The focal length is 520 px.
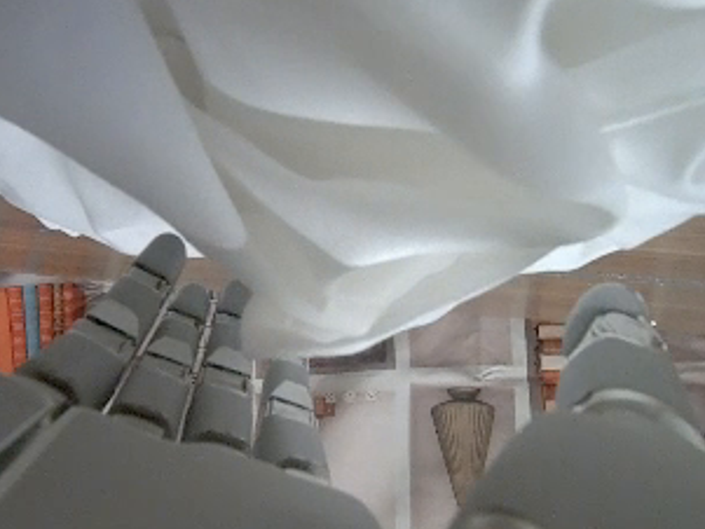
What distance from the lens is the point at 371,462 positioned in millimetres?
629

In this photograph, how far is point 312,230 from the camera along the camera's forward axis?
0.366 ft

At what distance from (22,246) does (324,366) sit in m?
0.35

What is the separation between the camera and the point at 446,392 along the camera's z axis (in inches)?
25.70

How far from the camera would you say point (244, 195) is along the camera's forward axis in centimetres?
11.1

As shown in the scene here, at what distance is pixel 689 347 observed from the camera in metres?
0.70

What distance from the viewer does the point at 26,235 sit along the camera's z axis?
39.9 cm

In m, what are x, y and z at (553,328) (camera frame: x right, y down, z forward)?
(0.246, 0.078, 0.681)

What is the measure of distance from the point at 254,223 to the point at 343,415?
0.55 metres

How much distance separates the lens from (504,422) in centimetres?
65.6

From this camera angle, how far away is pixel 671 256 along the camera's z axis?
354 millimetres

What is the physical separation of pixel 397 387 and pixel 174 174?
570mm

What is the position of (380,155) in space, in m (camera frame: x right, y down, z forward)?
(0.005, -0.021, 0.114)

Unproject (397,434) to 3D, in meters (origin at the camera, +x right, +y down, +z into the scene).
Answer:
(0.052, 0.196, 0.639)

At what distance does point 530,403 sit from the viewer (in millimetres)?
663
